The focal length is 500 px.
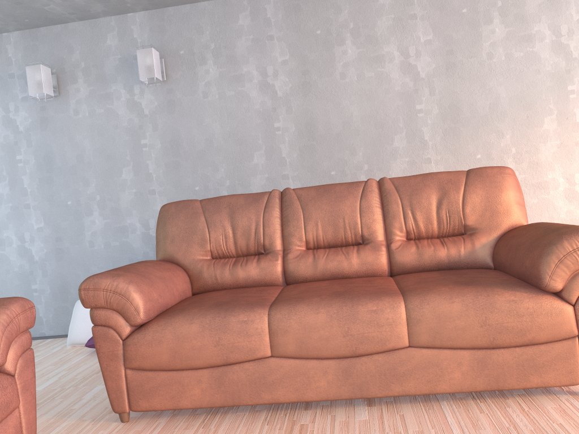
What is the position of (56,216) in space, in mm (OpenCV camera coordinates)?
(-1858, -2, 4004)

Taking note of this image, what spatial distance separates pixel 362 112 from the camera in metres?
3.70

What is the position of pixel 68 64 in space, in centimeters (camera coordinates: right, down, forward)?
(-174, -120, 395)

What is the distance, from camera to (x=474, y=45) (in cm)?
359

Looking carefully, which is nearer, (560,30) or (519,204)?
(519,204)

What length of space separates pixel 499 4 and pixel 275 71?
166 cm

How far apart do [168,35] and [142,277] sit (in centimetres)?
230

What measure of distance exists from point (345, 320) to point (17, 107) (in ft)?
11.1

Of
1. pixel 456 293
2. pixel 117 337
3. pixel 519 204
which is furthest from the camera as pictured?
pixel 519 204

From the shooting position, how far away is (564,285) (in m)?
1.93

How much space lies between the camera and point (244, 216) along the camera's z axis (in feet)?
9.19

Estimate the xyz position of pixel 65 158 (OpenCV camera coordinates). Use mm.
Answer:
(-1775, -465, 3980)

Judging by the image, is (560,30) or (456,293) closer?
(456,293)

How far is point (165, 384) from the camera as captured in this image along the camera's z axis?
212 cm

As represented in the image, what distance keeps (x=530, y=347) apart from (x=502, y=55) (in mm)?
2392

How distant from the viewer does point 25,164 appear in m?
4.02

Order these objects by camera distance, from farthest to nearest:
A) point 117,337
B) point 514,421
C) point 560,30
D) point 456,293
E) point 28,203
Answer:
point 28,203 > point 560,30 > point 117,337 > point 456,293 > point 514,421

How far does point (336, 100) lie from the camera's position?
3.72m

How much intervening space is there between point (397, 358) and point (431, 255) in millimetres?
716

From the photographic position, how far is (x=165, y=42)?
12.6ft

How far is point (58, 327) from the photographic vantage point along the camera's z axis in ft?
13.2

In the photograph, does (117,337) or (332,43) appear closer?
(117,337)

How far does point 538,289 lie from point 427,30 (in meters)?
2.31
